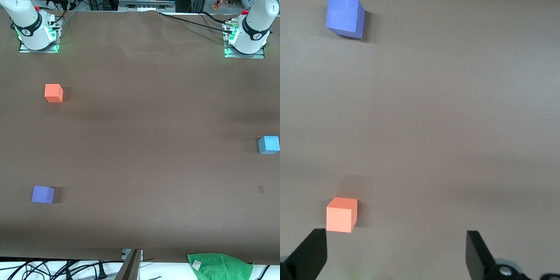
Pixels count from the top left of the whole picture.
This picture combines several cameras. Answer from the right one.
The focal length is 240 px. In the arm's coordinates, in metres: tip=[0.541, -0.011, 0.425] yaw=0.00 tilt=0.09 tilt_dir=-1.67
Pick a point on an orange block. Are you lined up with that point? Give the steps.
Orange block: at (341, 215)
Going straight down, the gripper lands at: (409, 136)
Error right in the picture ≈ -0.164 m
Error up in the picture ≈ -0.177 m
Picture right, in the arm's axes = (cos(yaw), sin(yaw)) = (cos(0.00), sin(0.00)) = (1.000, 0.000)
Picture up, in the arm's axes = (-sin(yaw), cos(yaw)) = (0.000, 1.000)
Move = error right × picture right + error up × picture up = -0.164 × (1.000, 0.000) + (-0.177) × (0.000, 1.000) = (-0.164, -0.177) m
Goal = tip + move = (0.541, -0.011) + (-0.164, -0.177) = (0.377, -0.188) m
Length of the move = √((-0.164)² + (-0.177)²) = 0.241 m
Lined up (within 0.02 m)? 0.241 ≥ 0.02, so no
